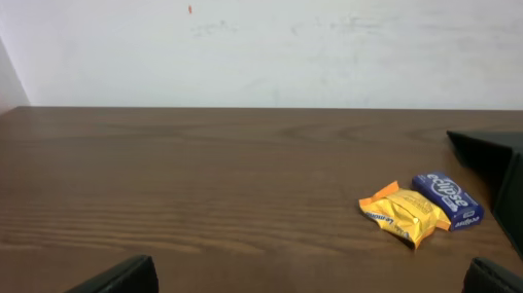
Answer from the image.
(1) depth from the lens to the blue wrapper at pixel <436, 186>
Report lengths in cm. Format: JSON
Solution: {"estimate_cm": 36.8}
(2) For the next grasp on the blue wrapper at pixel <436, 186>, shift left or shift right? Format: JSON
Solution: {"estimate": "right"}
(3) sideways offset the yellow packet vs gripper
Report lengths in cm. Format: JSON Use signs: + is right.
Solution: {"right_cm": 9.4}
